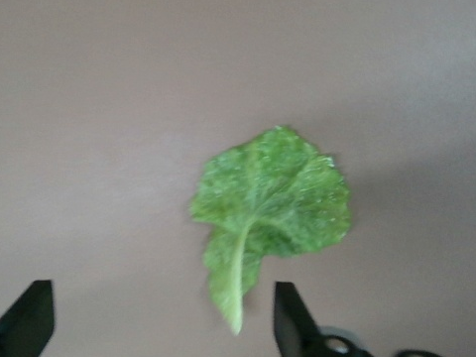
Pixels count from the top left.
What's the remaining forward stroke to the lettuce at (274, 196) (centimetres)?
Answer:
Along where the gripper points, the separation between its tips and the lettuce is 16.0 centimetres.
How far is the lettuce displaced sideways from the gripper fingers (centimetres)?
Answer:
Centering the tool tip on the lettuce calls for a sideways translation of 8.3 centimetres to the right.
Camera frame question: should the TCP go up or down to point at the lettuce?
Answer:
As shown by the wrist cam, the gripper reaches the lettuce in aim by moving up.
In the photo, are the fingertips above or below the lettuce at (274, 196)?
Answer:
In the photo, the fingertips are below the lettuce at (274, 196).
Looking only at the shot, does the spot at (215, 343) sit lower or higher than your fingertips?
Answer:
In the shot, the spot at (215, 343) appears lower than the fingertips.
